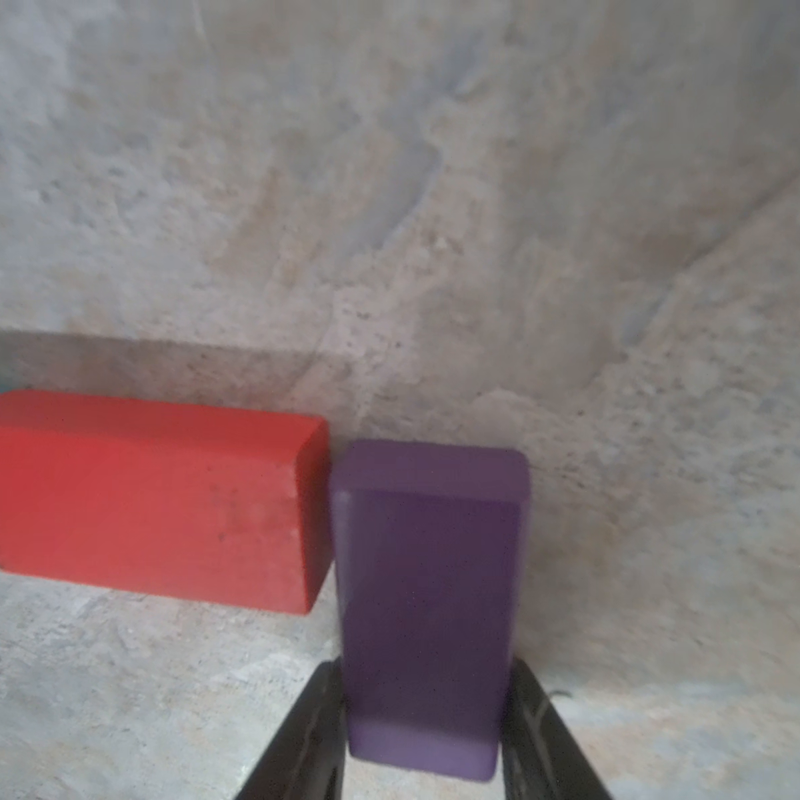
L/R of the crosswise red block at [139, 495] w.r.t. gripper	Left.
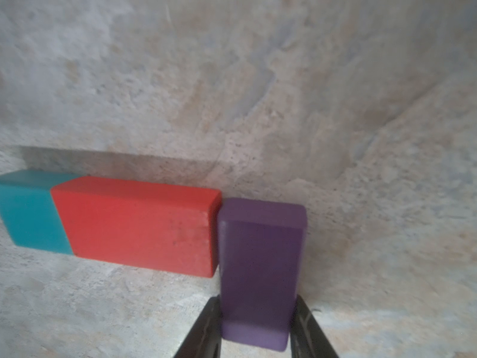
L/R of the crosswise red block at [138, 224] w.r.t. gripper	Left.
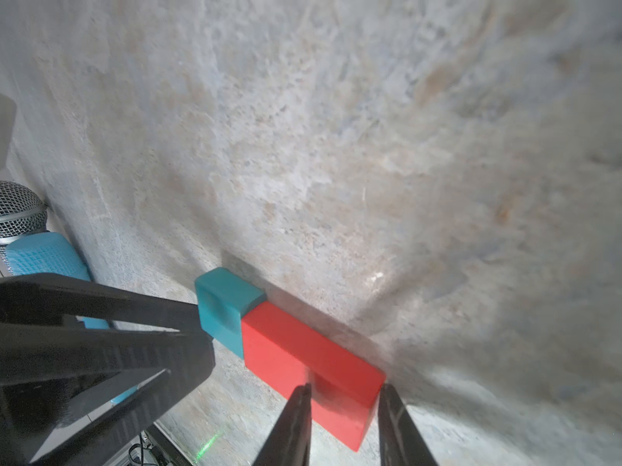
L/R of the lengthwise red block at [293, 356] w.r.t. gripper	Left.
